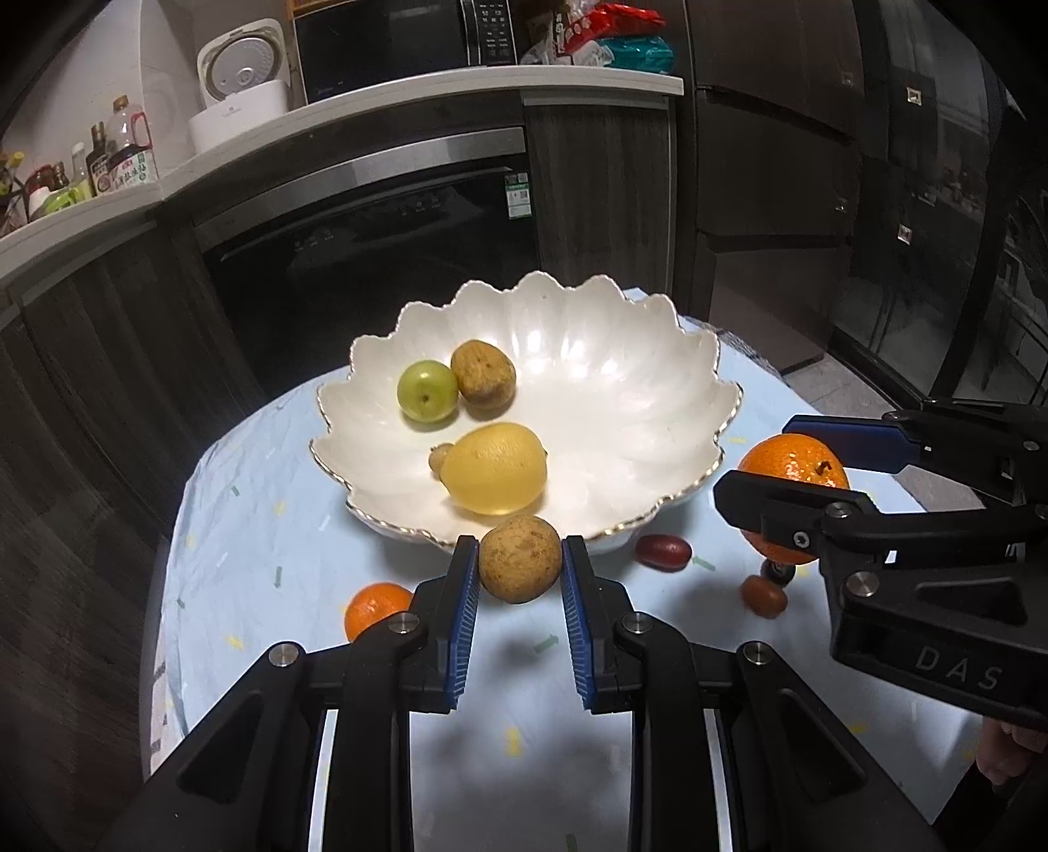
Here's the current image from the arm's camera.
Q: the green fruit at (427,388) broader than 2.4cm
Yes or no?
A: yes
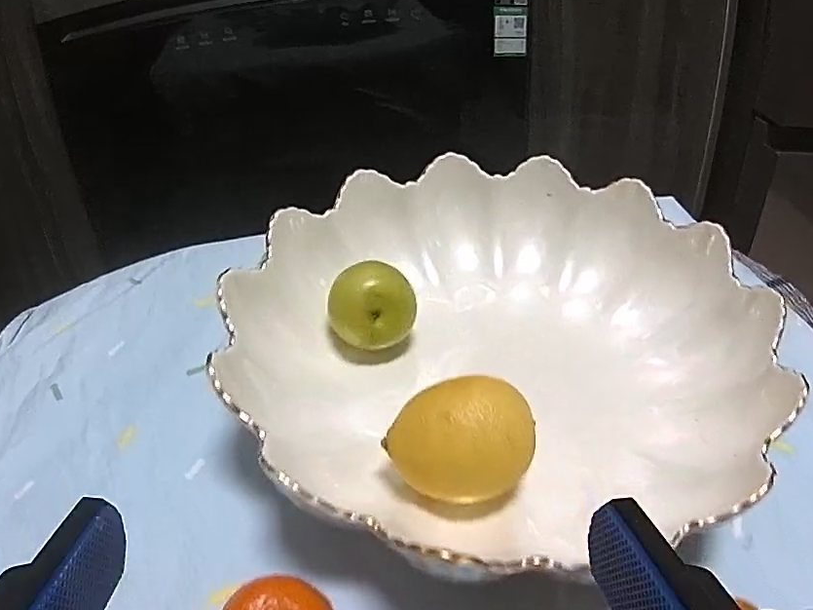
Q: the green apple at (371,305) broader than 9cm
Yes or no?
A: no
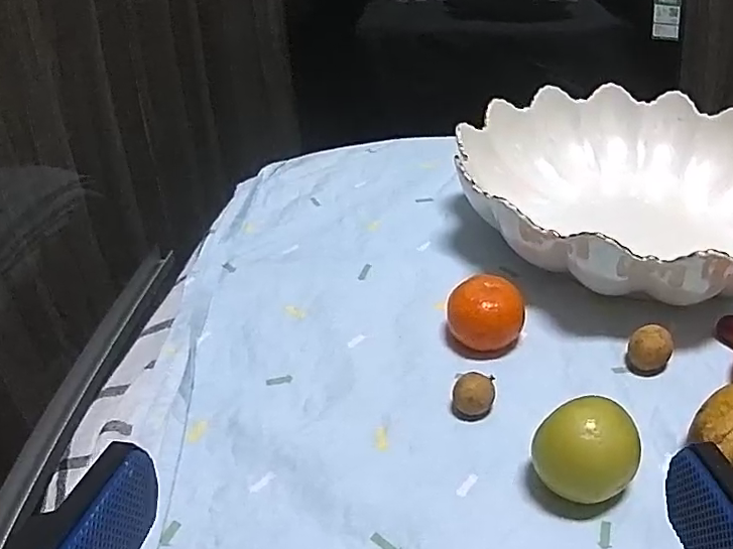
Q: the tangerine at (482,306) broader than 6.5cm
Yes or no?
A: no
